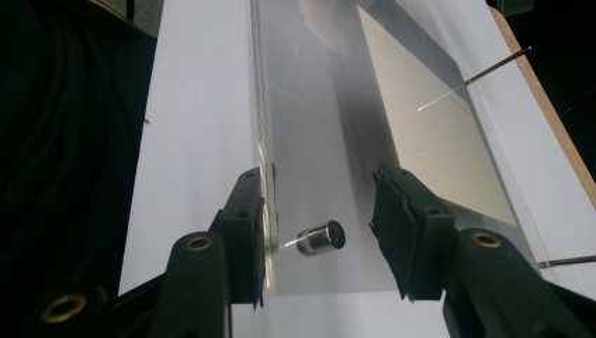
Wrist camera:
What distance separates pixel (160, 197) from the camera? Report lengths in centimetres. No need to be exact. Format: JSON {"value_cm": 18}
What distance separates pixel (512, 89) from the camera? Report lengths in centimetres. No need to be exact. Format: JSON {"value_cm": 43}
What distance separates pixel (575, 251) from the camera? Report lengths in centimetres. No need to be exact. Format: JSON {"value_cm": 32}
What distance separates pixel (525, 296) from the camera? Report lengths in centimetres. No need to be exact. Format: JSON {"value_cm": 5}
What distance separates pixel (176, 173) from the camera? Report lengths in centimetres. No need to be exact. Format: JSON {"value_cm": 19}
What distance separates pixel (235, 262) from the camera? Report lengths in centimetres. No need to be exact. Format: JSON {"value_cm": 7}
